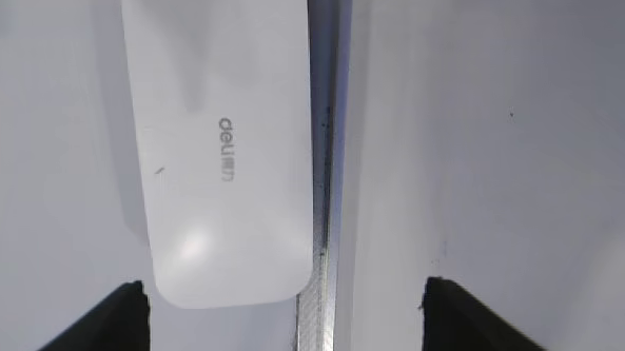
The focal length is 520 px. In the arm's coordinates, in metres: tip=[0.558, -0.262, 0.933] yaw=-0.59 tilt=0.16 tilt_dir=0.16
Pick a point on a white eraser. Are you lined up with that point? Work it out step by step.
White eraser: at (218, 39)
Spot straight below the gripper: (259, 219)
Error right in the image: about -0.011 m
Error up in the image: about 0.061 m
Image right, in the arm's axes = (cos(yaw), sin(yaw)) = (cos(-0.59), sin(-0.59)) = (0.831, -0.556)
Image up, in the arm's axes = (-sin(yaw), cos(yaw)) = (0.556, 0.831)
Move = error right * image right + error up * image up = -0.011 * (0.831, -0.556) + 0.061 * (0.556, 0.831) = (0.025, 0.057) m
Target = tip + move = (0.558, -0.262) + (0.025, 0.057) = (0.583, -0.205) m
Distance to move = sqrt(0.025^2 + 0.057^2) = 0.062 m
Lined up (within 0.02 m)? 0.062 >= 0.02, so no
